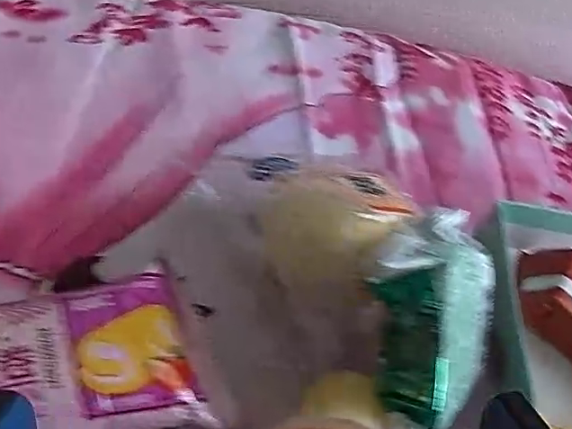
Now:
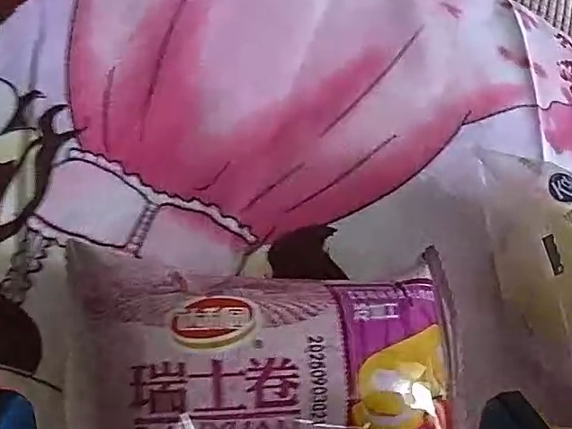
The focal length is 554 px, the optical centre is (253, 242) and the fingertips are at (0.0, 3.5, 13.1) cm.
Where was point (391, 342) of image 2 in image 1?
[104, 321]
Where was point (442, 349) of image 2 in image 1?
[166, 321]
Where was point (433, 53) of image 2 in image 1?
[191, 94]
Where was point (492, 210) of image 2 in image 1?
[241, 204]
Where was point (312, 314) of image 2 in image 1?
[41, 313]
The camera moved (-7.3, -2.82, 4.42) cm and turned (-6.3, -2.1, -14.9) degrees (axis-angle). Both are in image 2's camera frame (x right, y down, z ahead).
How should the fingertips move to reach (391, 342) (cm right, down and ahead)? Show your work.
Match in image 1: (104, 321)
Lens distortion: small
Corrected for the turn = (104, 321) rotated by (6.3, 2.1, 14.9) degrees = (119, 222)
Parallax in x = 119 - 391 = -272 px
Pixels from centre = 119 - 253 = -134 px
Depth = (focal length · move right - pixels from centre · move ahead) / parallax = (554 · (-7.3) - (-134) · 4.42) / (-272) = (-4044.2 - (-592.28)) / (-272) = -3451.92 / (-272) = 12.7 cm
Right of the camera ≈ 3.3 cm
Down from the camera ≈ 2.4 cm
Offset = (right, down, depth) - fingertips = (3.3, 2.4, 12.7) - (0.0, 3.5, 13.1) = (3.3, -1.1, -0.4) cm
Between the fingers? maybe
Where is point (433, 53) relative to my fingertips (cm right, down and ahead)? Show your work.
Match in image 1: (191, 94)
Lens distortion: too large to triangulate
Estimated depth ≈ 21.9 cm
Right of the camera ≈ 7.7 cm
Down from the camera ≈ -8.1 cm
Offset = (right, down, depth) - fingertips = (7.7, -8.1, 21.9) - (0.0, 3.5, 13.1) = (7.7, -11.6, 8.8) cm
Between the fingers? no
